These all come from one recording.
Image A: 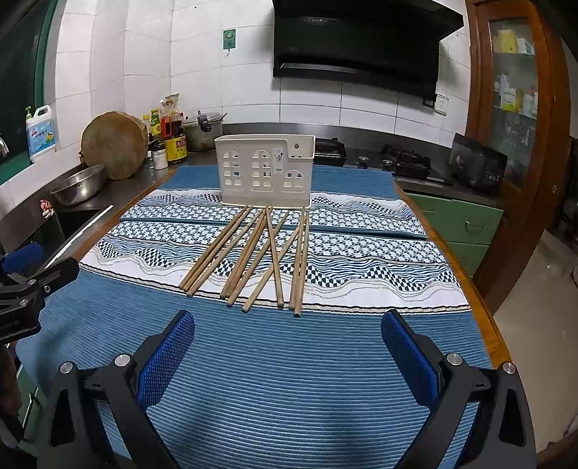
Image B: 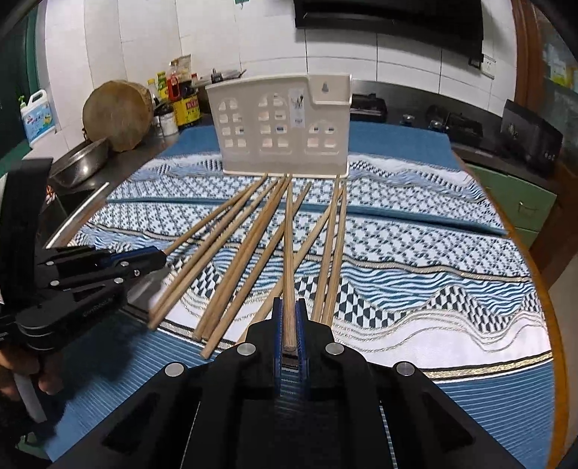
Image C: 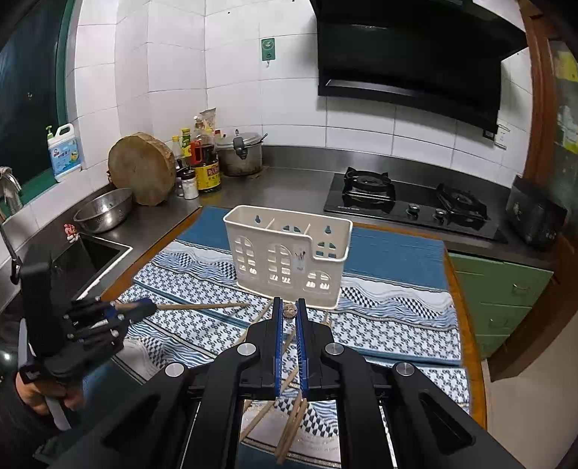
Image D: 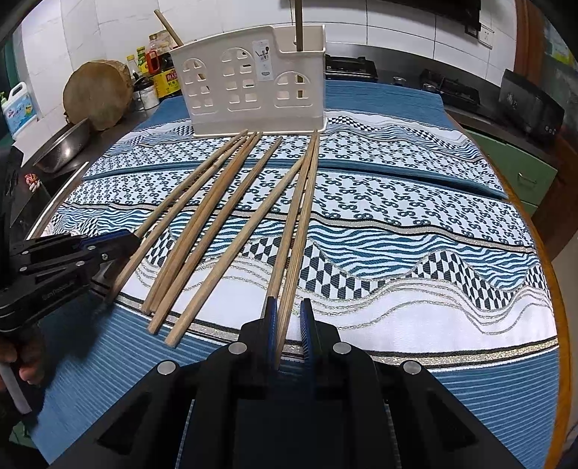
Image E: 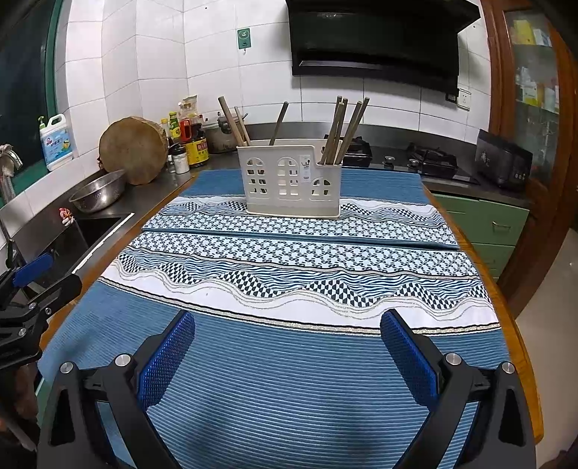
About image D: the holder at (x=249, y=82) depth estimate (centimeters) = 22.5
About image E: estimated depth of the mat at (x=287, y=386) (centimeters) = 19.2
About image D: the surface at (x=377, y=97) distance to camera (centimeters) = 35.8
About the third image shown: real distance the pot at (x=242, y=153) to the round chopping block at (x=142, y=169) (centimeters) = 40.1
